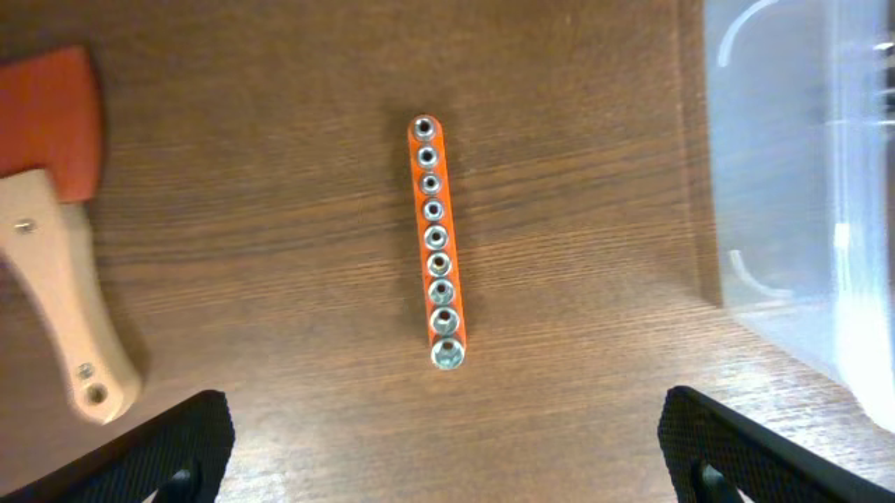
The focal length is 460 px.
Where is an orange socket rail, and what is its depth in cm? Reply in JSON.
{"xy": [442, 294], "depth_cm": 21.8}
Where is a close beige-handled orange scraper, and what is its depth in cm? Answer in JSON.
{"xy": [51, 134], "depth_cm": 21.4}
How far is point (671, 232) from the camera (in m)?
0.230
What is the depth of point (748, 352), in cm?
23.8
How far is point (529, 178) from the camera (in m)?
0.227
